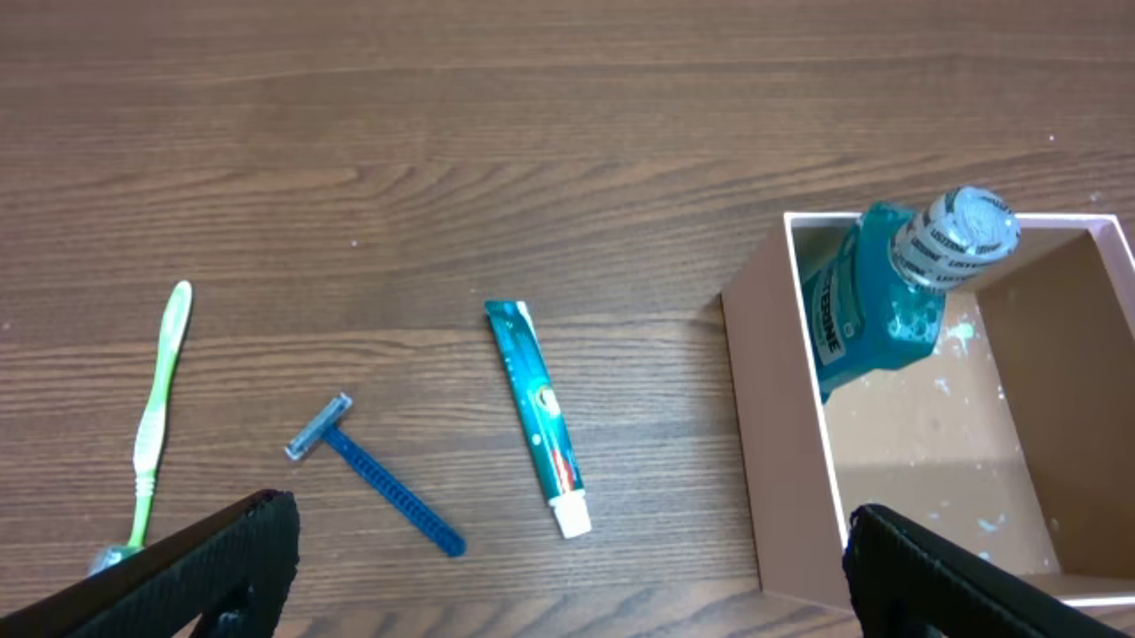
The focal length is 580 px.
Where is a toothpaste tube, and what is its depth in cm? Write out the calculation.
Location: (541, 419)
Endpoints: (505, 299), (577, 536)
Size in the image = √((577 - 505)² + (536 - 299)²) = 248 px
Physical size ≈ 14.5 cm
Depth = focal length · physical size / size in the image = 580 · 14.5 / 248 = 33.9 cm
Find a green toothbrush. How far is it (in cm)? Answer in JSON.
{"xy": [151, 426], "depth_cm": 32.6}
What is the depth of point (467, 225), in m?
0.391
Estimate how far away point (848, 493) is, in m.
0.345
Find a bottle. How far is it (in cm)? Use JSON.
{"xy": [912, 254], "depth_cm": 22.9}
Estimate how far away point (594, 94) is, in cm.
43.8
